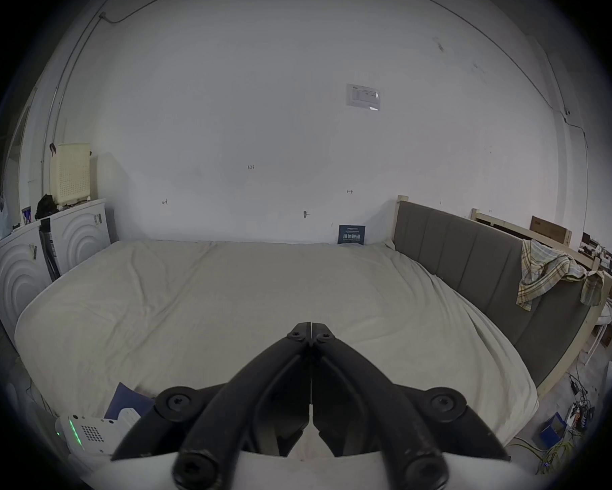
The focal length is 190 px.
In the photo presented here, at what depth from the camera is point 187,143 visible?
3.190 feet

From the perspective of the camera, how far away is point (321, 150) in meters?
1.055

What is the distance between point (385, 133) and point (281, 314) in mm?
1198

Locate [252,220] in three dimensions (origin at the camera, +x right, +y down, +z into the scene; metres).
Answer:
(-0.337, -0.151, 1.165)

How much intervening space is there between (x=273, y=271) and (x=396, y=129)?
3.802ft

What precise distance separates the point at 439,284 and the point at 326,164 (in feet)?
2.906

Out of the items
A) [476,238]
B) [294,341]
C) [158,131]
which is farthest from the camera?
[158,131]

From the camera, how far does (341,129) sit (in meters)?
1.016

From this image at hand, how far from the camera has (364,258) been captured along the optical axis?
953 millimetres

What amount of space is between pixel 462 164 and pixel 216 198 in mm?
1837

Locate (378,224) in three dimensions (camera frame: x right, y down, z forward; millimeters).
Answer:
(491, -135, 1224)

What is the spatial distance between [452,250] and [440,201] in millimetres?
806

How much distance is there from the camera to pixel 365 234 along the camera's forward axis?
4.071 feet

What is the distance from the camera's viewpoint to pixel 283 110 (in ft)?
3.146

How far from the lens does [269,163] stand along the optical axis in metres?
1.063

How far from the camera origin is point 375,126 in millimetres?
1012

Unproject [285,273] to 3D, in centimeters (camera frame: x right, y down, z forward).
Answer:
(-8.7, 11.8, 79.3)

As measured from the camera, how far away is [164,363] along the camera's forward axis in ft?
1.028

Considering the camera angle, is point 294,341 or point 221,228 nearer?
point 294,341

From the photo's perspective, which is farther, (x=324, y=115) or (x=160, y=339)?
(x=324, y=115)

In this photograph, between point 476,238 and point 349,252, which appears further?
point 349,252

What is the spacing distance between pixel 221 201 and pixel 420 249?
1173 mm

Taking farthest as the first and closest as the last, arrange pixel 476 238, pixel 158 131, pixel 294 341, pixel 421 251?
1. pixel 158 131
2. pixel 421 251
3. pixel 476 238
4. pixel 294 341
